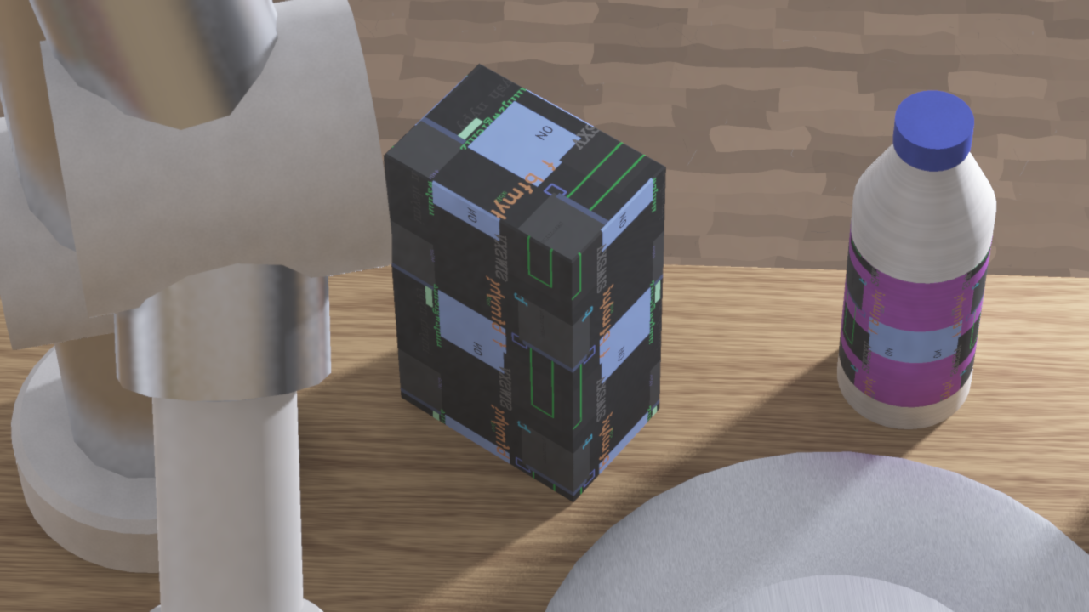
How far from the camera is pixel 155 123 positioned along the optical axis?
3.254 feet

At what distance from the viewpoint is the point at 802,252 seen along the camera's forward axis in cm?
251.7

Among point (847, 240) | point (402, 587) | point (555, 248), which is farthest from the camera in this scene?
point (847, 240)

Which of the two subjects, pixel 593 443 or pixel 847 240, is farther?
pixel 847 240

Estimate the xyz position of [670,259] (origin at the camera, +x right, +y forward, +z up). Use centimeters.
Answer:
(9.5, 251.4, 3.5)

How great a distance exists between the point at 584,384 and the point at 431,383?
0.09 meters

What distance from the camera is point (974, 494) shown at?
1.34 metres

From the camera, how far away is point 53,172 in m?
1.15

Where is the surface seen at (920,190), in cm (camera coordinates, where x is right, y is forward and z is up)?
(14.4, 127.9, 4.4)

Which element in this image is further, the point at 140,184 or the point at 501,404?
the point at 501,404

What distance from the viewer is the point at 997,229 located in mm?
2529

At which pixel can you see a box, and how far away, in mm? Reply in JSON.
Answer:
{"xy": [527, 279], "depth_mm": 1263}

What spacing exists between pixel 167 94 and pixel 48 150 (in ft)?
0.53

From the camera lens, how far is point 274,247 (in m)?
1.01

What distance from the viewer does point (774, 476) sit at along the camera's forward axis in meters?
1.34

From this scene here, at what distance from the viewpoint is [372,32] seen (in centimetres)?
266.4

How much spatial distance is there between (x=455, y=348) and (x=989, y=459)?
8.86 inches

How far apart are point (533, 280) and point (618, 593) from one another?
138mm
